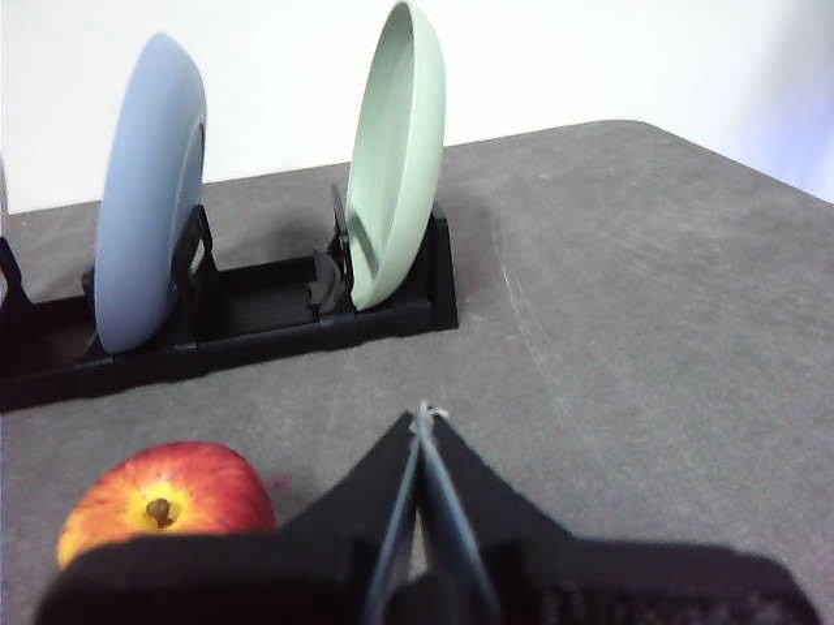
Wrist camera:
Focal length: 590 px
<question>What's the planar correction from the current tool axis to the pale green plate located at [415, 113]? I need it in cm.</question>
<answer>Go 0.6 cm to the left and 5.8 cm up.</answer>
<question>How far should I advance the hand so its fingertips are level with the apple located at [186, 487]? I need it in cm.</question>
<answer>Roughly 6.0 cm.</answer>
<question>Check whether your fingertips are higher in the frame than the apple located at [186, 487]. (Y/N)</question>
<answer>Y.</answer>
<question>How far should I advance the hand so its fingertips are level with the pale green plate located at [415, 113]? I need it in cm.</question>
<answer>Roughly 20.0 cm.</answer>
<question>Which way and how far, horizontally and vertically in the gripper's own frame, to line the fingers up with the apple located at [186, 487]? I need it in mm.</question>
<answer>The alignment correction needed for the apple located at [186, 487] in the end effector's frame is 86 mm to the left and 64 mm down.</answer>
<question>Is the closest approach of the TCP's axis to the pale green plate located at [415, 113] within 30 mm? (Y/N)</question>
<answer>N</answer>
